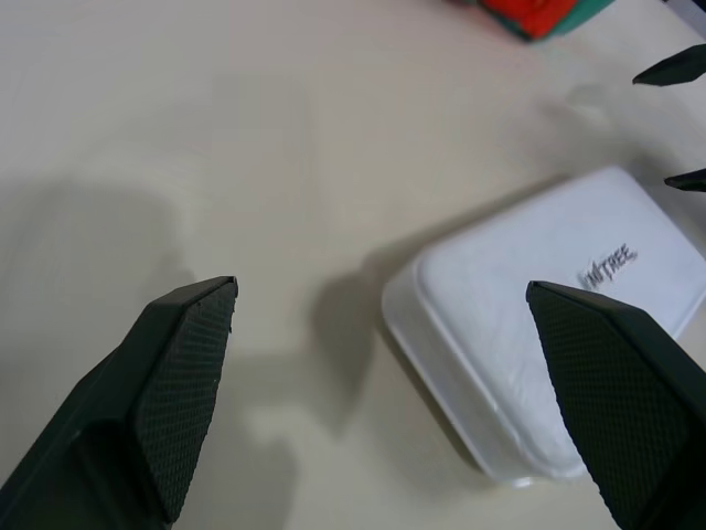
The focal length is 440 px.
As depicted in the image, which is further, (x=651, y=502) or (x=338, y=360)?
(x=338, y=360)

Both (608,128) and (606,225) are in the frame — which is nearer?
(606,225)

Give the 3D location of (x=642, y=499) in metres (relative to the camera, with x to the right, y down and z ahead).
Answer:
(0.043, 0.035, 0.064)

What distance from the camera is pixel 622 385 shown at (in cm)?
6.9

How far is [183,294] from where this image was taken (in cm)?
8.4

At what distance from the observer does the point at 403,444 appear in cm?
13.8

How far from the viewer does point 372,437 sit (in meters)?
0.14

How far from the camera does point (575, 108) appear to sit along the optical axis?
294mm

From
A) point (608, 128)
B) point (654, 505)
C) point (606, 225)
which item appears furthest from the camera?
point (608, 128)

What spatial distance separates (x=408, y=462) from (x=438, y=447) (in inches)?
0.47

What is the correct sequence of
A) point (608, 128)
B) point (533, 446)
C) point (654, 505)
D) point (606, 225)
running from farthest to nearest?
point (608, 128) > point (606, 225) > point (533, 446) > point (654, 505)

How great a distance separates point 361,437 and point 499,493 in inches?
1.97

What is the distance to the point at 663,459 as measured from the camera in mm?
60

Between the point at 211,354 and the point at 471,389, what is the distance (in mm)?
83

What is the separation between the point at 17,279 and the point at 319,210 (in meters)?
0.10

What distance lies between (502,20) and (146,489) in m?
0.36

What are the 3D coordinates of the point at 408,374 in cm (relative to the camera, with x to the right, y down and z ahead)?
(1.9, 3.7, 14.9)

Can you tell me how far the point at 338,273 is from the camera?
0.510 ft

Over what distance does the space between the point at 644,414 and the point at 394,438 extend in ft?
0.28

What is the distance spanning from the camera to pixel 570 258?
16.7 cm

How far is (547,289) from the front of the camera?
95mm

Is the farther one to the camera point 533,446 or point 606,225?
point 606,225

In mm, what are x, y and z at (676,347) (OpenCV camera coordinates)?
(50, 13, 67)
